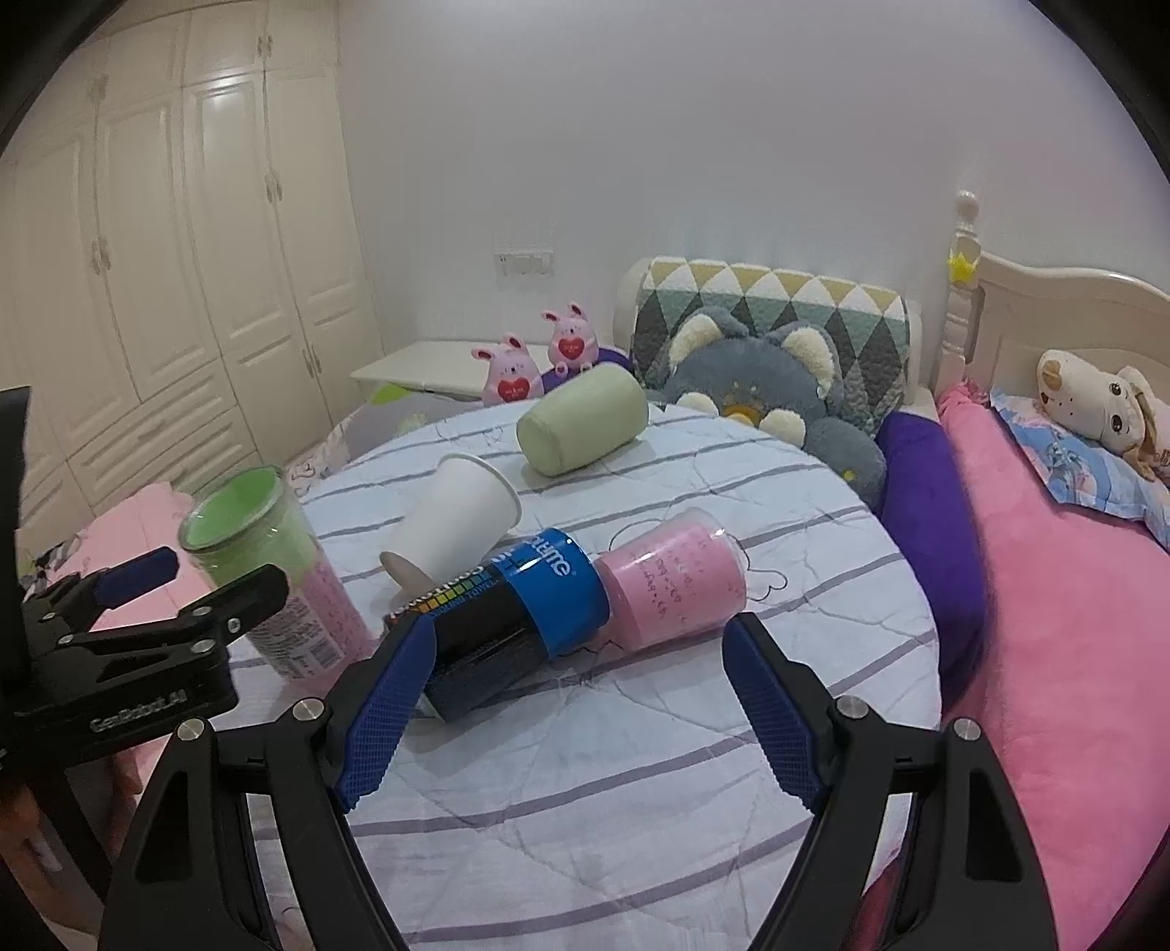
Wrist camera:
- Suppose the picture is spun 180°: on which side of the pink cup @ (672, 582) does the white paper cup @ (469, 506) land, left or right?
- right
- If something is placed just left of the pink cup @ (672, 582) in the picture, is it on the side of the pink cup @ (672, 582) that faces the white paper cup @ (469, 506)?
- yes
